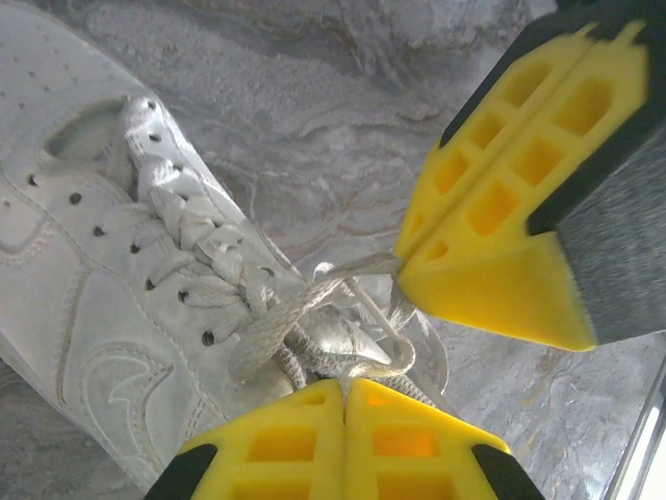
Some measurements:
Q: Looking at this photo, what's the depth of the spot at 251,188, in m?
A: 0.222 m
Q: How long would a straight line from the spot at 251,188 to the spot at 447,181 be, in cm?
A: 14.3 cm
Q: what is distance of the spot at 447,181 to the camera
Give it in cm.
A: 10.1 cm
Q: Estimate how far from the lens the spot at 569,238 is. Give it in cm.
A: 6.6 cm
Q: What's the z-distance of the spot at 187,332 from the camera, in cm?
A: 10.7 cm
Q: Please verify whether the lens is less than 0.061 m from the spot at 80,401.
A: no
